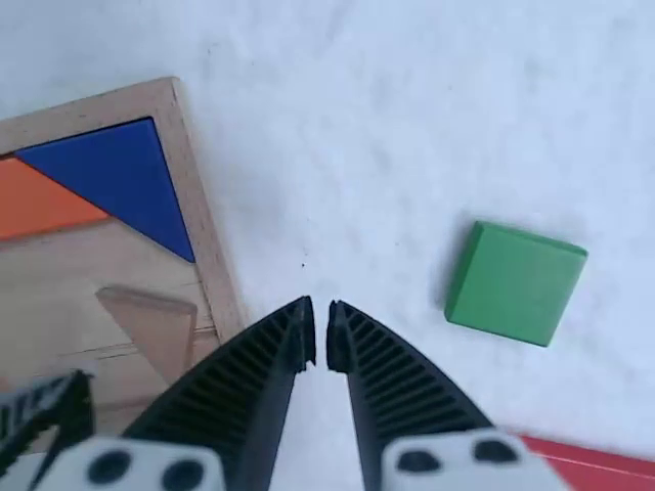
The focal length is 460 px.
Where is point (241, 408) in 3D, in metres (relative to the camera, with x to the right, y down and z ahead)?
(-0.019, 0.032, 0.090)

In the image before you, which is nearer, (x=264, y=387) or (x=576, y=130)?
(x=264, y=387)

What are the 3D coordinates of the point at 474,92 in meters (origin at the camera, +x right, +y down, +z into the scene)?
(0.042, -0.047, 0.143)

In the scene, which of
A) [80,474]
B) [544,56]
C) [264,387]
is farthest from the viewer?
[544,56]

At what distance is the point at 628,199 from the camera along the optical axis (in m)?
0.15

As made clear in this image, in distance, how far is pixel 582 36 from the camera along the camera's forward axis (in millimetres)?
137

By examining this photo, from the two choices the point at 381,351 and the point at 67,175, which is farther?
the point at 67,175

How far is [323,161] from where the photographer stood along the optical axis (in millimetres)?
151

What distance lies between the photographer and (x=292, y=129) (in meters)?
0.15

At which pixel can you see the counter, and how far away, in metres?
[409,103], 0.145 metres

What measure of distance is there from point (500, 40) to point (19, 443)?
18.4 cm

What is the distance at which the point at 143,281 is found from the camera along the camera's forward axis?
165 mm

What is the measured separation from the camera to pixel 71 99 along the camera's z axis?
150 mm

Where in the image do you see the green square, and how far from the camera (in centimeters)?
(516, 284), 15.1 centimeters

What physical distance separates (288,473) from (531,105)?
16.3 centimetres

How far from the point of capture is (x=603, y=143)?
5.71 inches

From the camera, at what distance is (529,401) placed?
0.17 m

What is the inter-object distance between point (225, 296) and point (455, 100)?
9.9 cm

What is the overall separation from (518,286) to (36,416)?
0.499ft
